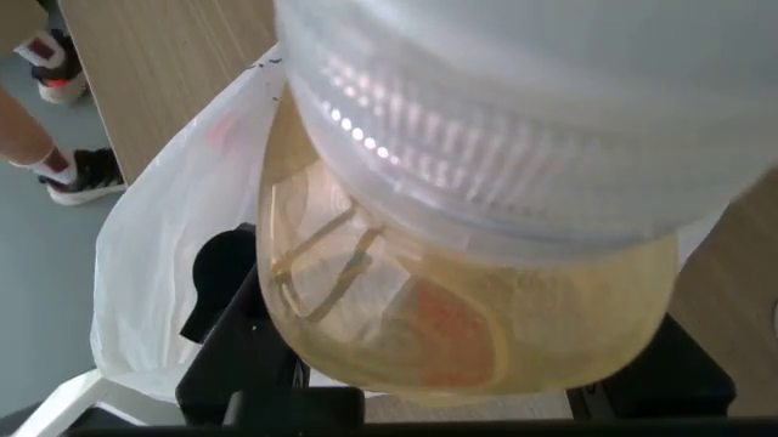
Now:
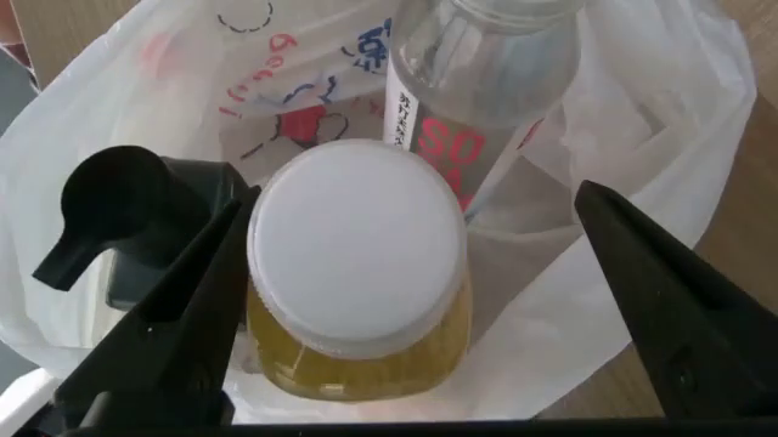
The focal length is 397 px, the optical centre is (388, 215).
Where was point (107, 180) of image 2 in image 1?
[213, 266]
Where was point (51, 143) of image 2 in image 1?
[140, 217]
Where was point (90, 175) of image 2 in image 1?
[199, 263]
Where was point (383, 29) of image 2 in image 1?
hidden
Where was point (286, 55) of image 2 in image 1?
hidden
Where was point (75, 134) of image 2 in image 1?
[157, 207]
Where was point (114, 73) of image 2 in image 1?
[190, 157]
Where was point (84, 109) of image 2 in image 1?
[165, 187]
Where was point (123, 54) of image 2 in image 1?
[197, 141]
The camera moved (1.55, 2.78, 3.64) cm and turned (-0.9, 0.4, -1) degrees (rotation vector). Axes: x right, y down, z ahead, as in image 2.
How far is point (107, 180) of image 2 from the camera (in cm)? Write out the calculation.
Same point in image 1: (213, 266)
Lens distortion: small
Without the rotation = (213, 266) rotated by (0.9, -0.4, 1) degrees = (209, 257)
Disparity in x = 209 - 107 = 102 px
Pixels from centre = 209 - 388 = -179 px
Depth = (focal length · move right - pixels from centre · move ahead) / disparity = (397 · 1.55 - (-179) · 3.64) / 102 = (615.35 - (-651.56)) / 102 = 1266.91 / 102 = 12.4 cm
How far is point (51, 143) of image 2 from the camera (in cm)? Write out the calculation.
Same point in image 1: (140, 217)
Lens distortion: small
Without the rotation = (140, 217) rotated by (0.9, -0.4, 1) degrees = (136, 206)
Disparity in x = 136 - 51 = 85 px
Pixels from centre = 136 - 388 = -252 px
Depth = (focal length · move right - pixels from centre · move ahead) / disparity = (397 · 1.55 - (-252) · 3.64) / 85 = (615.35 - (-917.28)) / 85 = 1532.63 / 85 = 18.0 cm
